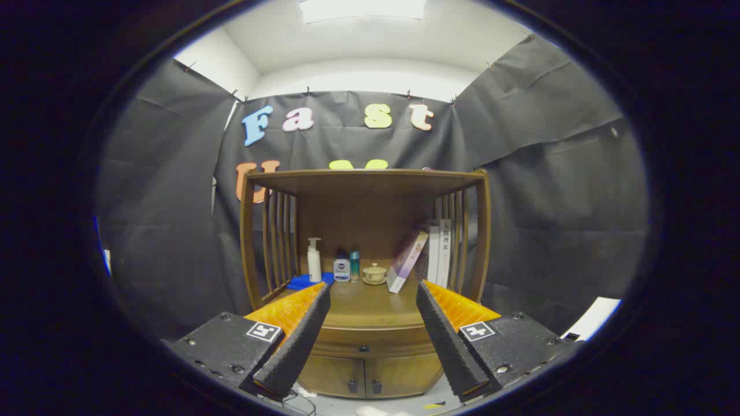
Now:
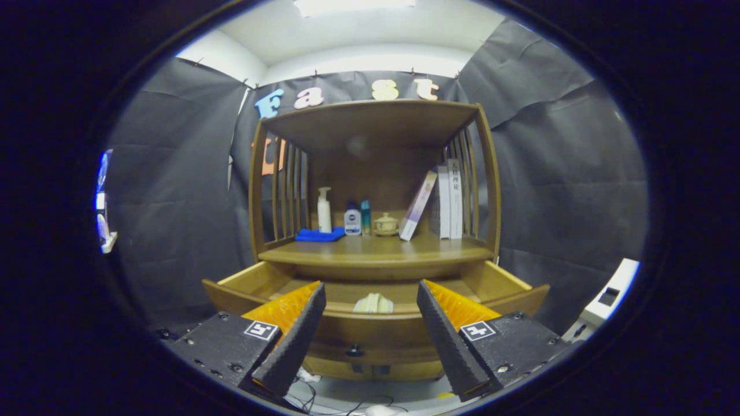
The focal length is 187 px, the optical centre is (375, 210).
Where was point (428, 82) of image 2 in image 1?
[423, 108]
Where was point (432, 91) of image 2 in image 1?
[426, 119]
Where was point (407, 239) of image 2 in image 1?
[395, 292]
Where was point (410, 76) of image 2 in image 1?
[406, 100]
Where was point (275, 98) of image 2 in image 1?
[263, 116]
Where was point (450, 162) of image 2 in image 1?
[442, 222]
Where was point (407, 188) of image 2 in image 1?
[396, 237]
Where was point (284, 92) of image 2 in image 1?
[273, 110]
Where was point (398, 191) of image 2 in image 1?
[386, 238]
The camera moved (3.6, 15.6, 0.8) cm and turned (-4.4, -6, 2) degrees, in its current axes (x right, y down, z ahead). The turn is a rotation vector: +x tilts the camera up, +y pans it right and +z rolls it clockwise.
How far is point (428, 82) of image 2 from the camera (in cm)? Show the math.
Match in image 1: (423, 108)
Lens distortion: too large to triangulate
Estimated depth ~ 112.3 cm
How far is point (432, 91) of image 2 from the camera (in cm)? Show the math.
Match in image 1: (426, 119)
Lens distortion: too large to triangulate
Estimated depth ~ 111.7 cm
